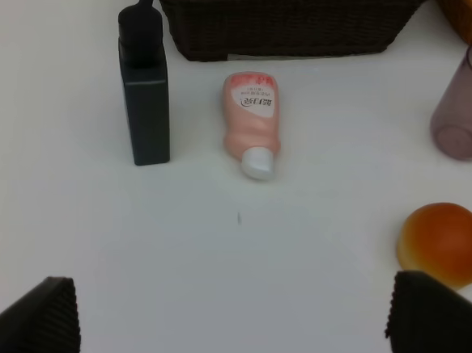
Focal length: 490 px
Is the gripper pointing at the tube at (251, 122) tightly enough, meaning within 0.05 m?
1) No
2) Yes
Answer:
1
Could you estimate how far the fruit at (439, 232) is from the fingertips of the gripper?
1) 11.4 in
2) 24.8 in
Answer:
1
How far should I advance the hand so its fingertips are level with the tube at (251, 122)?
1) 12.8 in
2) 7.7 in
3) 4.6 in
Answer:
1
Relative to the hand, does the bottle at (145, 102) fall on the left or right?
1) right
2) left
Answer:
2
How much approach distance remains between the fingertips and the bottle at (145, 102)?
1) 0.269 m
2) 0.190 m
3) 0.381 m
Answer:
1
